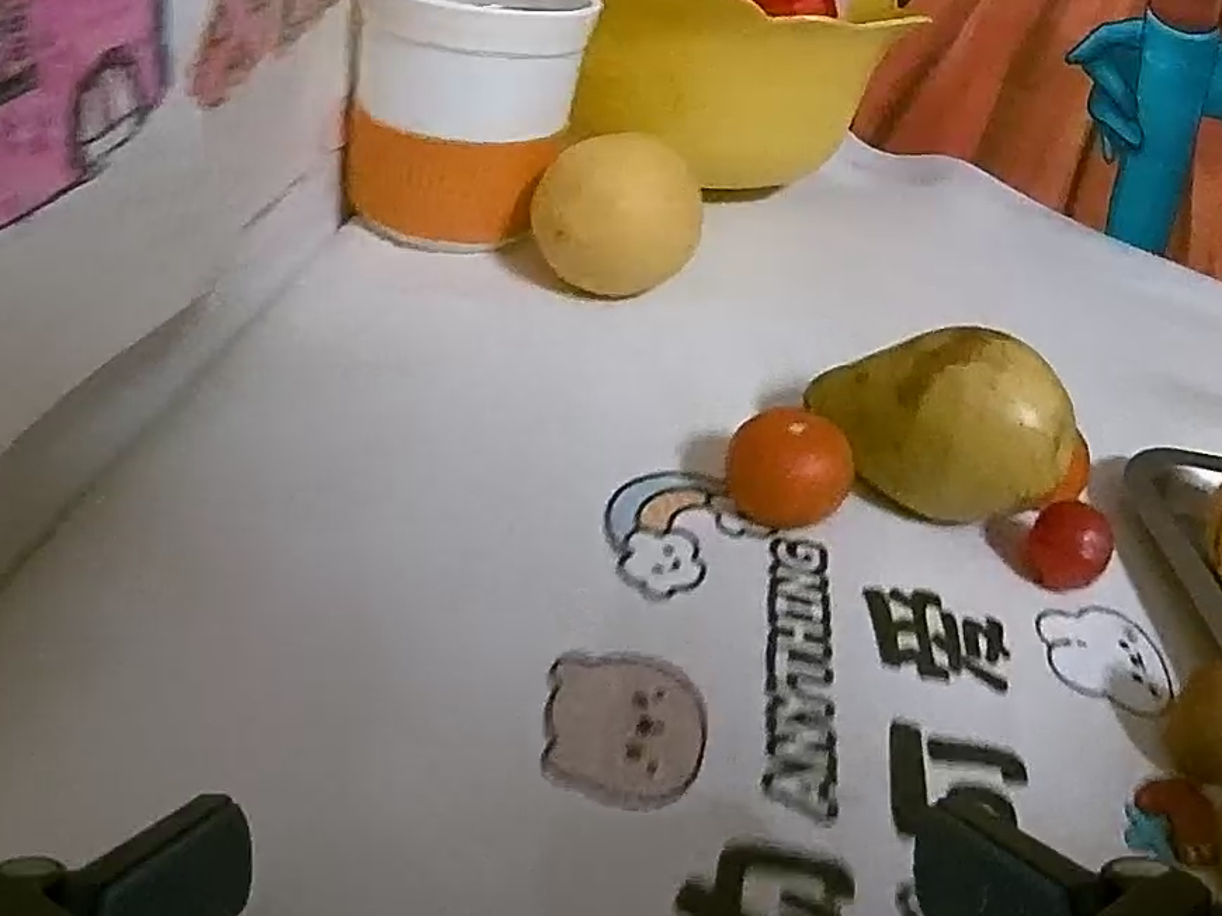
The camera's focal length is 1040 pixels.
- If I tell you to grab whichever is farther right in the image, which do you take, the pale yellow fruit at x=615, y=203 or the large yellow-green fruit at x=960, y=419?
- the large yellow-green fruit
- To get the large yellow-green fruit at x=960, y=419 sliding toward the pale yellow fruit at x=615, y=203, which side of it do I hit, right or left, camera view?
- right
